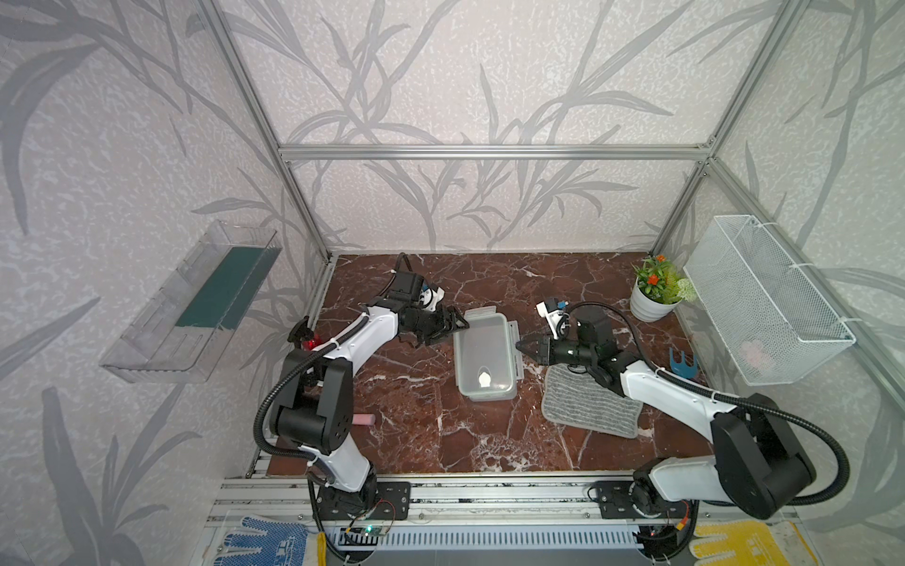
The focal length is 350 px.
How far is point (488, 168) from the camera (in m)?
1.02
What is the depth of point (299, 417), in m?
0.47
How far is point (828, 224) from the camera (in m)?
0.67
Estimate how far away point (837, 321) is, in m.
0.62
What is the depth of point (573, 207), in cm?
113.3
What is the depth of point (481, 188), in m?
1.08
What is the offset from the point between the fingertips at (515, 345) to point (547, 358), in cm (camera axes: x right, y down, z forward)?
5.7, 0.9, -9.3
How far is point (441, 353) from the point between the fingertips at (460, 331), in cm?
13.1
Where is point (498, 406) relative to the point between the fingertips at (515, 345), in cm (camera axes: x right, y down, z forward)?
-3.8, 16.5, 5.9
